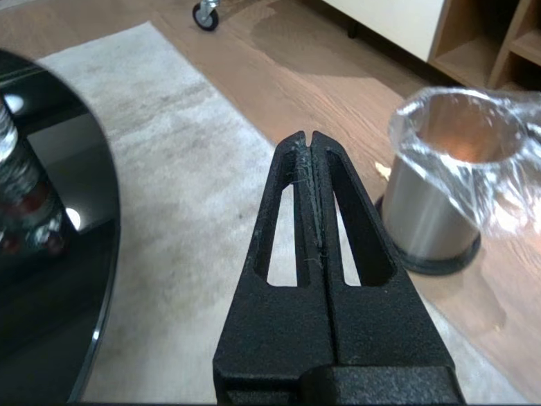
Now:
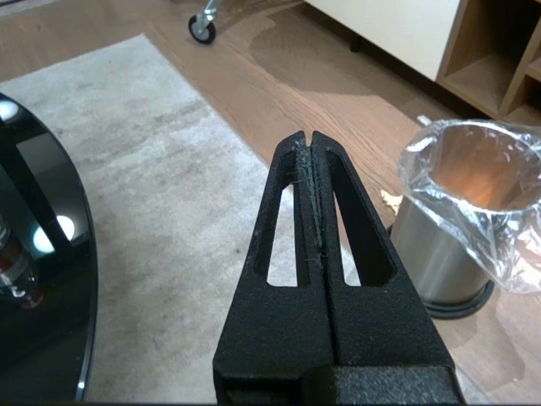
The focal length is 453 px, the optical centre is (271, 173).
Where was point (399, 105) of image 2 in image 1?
[393, 86]
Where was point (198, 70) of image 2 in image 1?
[202, 55]
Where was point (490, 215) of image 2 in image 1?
[470, 168]
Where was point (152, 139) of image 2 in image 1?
[159, 117]
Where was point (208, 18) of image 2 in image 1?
[212, 5]
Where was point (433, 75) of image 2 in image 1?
[425, 56]
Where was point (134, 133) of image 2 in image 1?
[142, 112]
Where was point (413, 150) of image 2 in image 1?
[402, 113]
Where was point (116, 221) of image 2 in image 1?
[126, 191]
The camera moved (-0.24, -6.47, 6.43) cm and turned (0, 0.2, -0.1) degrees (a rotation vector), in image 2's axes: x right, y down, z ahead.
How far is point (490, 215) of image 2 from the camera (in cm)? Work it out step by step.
In image 1: (470, 168)
Lens distortion: small
Corrected for the turn = (470, 168) rotated by (0, -0.2, 0.1) degrees = (468, 168)
Parallax in y = 168 - 215 = -47 px
Pixels from centre = 168 - 173 = -5 px
Depth = (focal length × move down - pixels from centre × move ahead) / parallax = (453 × (-6.47) - (-5) × 6.43) / (-47) = (-2930.91 - (-32.15)) / (-47) = -2898.76 / (-47) = 61.7 cm
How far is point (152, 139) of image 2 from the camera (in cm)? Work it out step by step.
In image 1: (159, 117)
Lens distortion: small
Corrected for the turn = (159, 117) rotated by (0, -0.2, 0.1) degrees = (157, 117)
Parallax in y = 117 - 139 = -22 px
Pixels from centre = 117 - 173 = -56 px
Depth = (focal length × move down - pixels from centre × move ahead) / parallax = (453 × (-6.47) - (-56) × 6.43) / (-22) = (-2930.91 - (-360.08)) / (-22) = -2570.83 / (-22) = 116.9 cm
